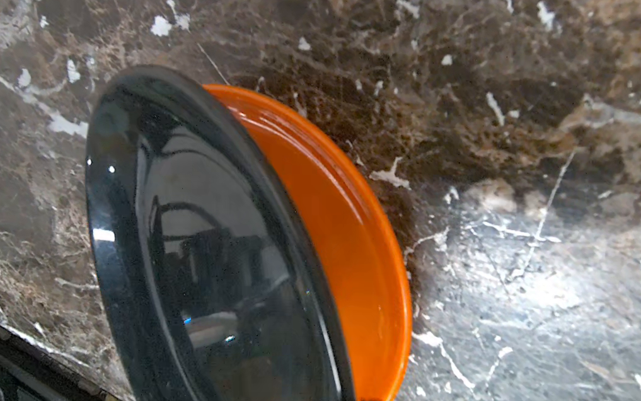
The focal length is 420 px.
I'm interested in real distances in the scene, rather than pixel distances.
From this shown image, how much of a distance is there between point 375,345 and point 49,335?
251 millimetres

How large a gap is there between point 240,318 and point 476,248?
0.083 m

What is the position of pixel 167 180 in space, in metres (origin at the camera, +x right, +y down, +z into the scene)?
(-0.050, -0.007, 0.144)

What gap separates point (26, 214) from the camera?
0.268 metres

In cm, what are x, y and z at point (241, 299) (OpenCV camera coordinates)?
(-2.5, 3.0, 14.0)

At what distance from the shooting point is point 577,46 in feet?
0.369

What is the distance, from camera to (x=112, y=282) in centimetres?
17.7

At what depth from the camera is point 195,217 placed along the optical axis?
0.143 meters

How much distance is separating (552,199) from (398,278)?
5.4 centimetres

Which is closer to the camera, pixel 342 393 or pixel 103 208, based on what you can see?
pixel 342 393

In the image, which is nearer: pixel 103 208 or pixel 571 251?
pixel 571 251

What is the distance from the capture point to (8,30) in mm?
224

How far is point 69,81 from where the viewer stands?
0.215 meters

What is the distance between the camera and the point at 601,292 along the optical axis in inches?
5.07

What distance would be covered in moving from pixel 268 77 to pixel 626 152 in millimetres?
121

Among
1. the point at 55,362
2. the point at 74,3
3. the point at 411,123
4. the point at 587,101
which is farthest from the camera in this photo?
the point at 55,362

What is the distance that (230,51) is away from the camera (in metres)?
0.166

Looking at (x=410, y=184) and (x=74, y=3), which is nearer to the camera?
(x=410, y=184)

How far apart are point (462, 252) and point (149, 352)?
128 mm

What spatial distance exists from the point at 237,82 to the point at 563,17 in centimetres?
11.5

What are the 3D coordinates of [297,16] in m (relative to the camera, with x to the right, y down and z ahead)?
(-0.008, -0.061, 0.149)

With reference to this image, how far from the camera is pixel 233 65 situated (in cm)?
16.8

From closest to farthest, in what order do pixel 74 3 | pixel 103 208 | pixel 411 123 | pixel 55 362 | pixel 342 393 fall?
pixel 342 393
pixel 411 123
pixel 103 208
pixel 74 3
pixel 55 362
